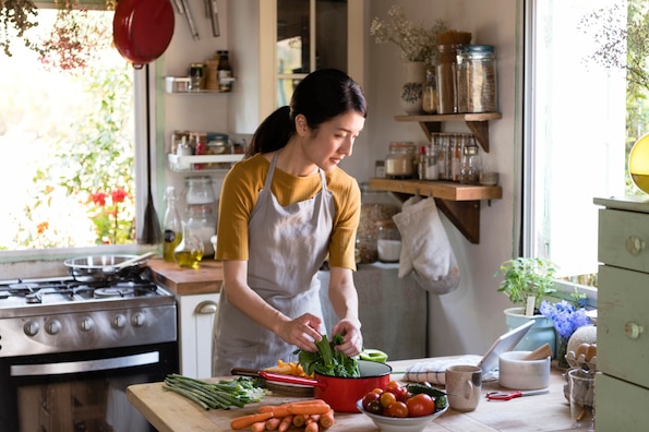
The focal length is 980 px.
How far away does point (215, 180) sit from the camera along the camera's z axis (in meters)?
4.92

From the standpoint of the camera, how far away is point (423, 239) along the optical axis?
157 inches

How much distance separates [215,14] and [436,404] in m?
2.78

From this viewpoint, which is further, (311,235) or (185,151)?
(185,151)

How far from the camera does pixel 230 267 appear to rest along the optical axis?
2938mm

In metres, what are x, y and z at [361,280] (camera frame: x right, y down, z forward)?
(0.16, 0.28, 4.22)

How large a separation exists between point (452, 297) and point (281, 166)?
145cm

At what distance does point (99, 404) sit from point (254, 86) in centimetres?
152

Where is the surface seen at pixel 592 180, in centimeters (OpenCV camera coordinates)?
(96, -13, 351)

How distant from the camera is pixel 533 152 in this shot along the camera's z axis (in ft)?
12.0

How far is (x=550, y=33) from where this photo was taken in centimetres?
358

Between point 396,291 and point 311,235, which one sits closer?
point 311,235

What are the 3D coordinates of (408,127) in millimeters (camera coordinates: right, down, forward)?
(384, -406, 4503)

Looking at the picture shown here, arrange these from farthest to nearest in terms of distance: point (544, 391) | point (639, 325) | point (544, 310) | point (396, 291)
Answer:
point (396, 291) → point (544, 310) → point (544, 391) → point (639, 325)

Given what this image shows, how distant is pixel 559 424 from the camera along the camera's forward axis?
8.10ft

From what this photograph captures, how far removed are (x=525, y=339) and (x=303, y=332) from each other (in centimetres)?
94

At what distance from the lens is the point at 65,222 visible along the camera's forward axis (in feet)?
15.5

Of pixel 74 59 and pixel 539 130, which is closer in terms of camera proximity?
pixel 539 130

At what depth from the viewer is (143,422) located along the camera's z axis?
409cm

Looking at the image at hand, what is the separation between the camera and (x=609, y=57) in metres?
3.13

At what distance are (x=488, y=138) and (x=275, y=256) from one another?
122cm

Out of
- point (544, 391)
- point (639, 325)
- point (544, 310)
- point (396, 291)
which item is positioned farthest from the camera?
point (396, 291)

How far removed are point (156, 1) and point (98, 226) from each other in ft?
3.91
